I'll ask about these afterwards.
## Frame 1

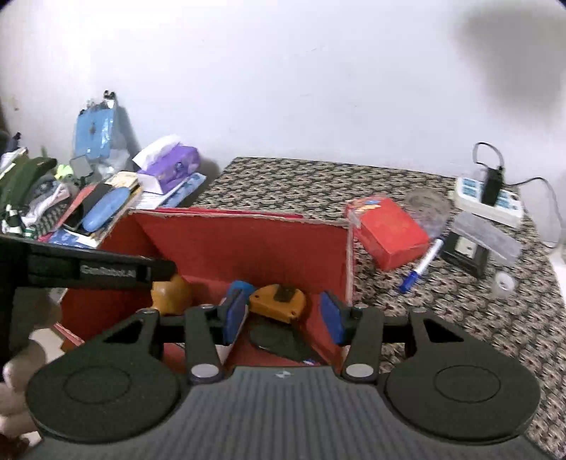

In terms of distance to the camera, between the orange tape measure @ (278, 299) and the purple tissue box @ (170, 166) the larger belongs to the purple tissue box.
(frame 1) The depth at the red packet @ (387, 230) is 37.3 cm.
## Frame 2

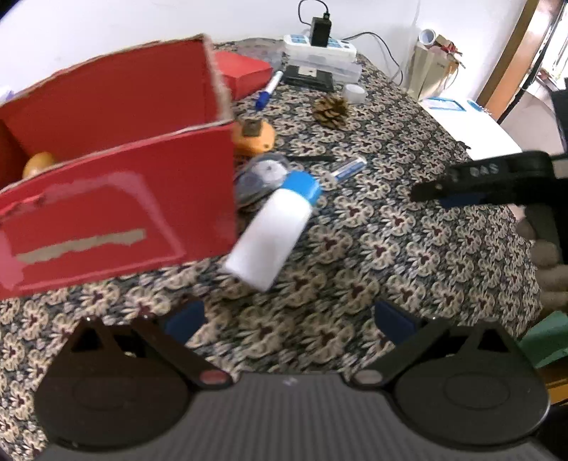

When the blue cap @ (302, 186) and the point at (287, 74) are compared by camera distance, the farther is the point at (287, 74).
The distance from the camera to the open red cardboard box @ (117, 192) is 11.9 cm.
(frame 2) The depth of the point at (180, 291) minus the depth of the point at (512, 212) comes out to -13.2 cm.
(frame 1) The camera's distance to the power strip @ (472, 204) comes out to 42.7 cm.
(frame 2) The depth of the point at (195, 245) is 19.8 cm.
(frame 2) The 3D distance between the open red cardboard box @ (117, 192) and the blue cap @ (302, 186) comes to 16.8 cm.
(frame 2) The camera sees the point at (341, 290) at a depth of 22.2 cm.
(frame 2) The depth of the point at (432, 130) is 40.6 cm.
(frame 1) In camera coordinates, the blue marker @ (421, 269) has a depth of 34.9 cm.
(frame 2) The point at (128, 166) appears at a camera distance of 11.1 cm.
